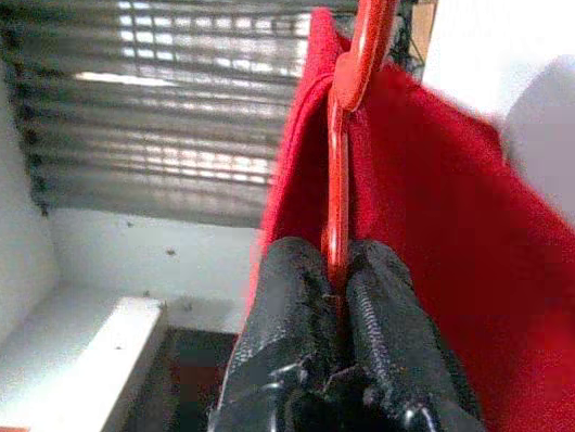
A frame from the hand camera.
[request] What distance separates the spot at pixel 288,178 from the camera? A rough figure will do.
[reply] 11cm
[request] Say the depth of the spot at pixel 572,137. A rough figure will do.
[reply] 22cm
[request] Please tell me the depth of the spot at pixel 367,219 as seen from the camera. A rough figure will do.
[reply] 11cm
[request] How far from the camera would you say the spot at pixel 361,225 is? A rough figure will do.
[reply] 11cm
[request] Is it the spot at pixel 553,66 or the spot at pixel 323,313 that's farther from the camera?
[reply] the spot at pixel 553,66
[request] What's the distance to the spot at pixel 567,58 from the camera position? A rough figure will do.
[reply] 23cm
[request] Let me check the distance from the spot at pixel 572,137 to the spot at pixel 367,219. A rough figure will do.
[reply] 17cm
